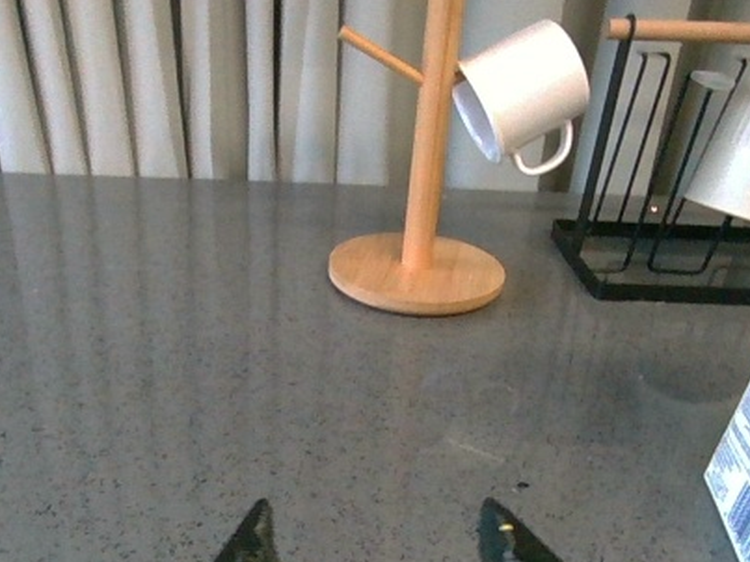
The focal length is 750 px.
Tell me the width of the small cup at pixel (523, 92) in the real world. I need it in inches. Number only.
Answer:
3.2
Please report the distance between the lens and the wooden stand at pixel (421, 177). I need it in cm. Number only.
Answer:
49.5
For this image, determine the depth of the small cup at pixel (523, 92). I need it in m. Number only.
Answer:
0.451
